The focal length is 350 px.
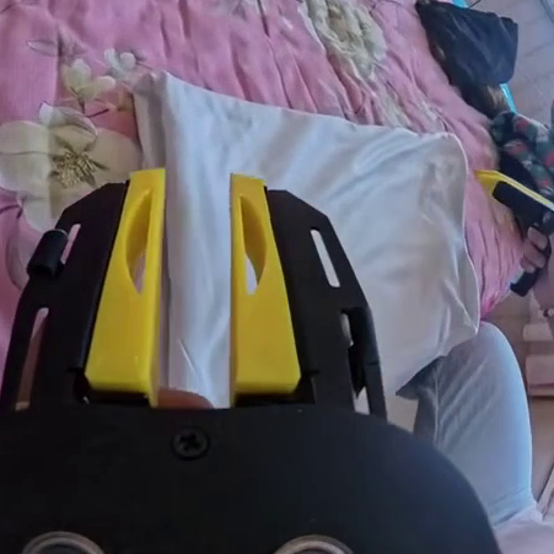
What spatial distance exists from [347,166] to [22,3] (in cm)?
31.2

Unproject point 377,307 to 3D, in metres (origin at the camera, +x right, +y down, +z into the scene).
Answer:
(0.098, 0.033, 0.341)

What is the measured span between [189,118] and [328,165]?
0.16 metres

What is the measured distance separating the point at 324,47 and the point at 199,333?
352 millimetres

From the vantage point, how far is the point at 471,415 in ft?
1.69

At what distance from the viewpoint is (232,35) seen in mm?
259

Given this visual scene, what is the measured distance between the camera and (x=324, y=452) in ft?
0.19

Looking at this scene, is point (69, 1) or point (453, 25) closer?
point (69, 1)

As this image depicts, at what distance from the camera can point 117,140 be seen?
0.591 feet

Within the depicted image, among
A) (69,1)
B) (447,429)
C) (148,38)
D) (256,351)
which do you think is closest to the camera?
(256,351)

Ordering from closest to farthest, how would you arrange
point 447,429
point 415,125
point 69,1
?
1. point 69,1
2. point 415,125
3. point 447,429

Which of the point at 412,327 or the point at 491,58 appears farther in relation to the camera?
the point at 491,58

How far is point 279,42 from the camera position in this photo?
30.1 cm

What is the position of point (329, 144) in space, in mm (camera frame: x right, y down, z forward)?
(53, -122, 312)

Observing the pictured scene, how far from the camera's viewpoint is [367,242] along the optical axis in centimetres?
33.7

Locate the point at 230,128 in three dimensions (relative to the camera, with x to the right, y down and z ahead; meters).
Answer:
(-0.032, -0.105, 0.228)

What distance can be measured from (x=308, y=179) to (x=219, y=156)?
10.1 centimetres

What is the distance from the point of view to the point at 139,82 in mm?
187

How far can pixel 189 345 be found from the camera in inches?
7.83

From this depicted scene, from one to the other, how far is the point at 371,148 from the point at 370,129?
2.0 centimetres

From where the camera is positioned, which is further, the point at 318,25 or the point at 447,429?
the point at 447,429

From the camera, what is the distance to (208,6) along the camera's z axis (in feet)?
0.79

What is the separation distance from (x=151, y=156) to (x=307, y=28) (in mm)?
286
